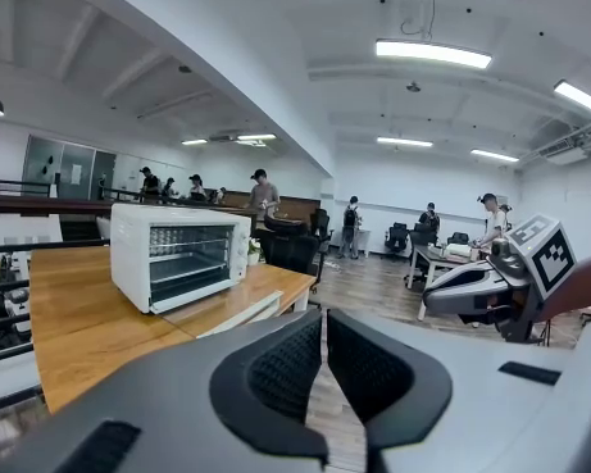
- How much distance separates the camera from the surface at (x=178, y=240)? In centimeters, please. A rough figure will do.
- 76 centimeters.
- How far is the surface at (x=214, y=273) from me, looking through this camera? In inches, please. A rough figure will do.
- 29 inches.
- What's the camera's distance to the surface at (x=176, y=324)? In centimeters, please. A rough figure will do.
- 46 centimeters.
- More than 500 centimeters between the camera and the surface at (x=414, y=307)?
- Nope.
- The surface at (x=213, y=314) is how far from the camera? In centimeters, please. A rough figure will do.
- 55 centimeters.
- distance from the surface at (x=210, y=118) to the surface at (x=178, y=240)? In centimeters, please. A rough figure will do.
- 542 centimeters.
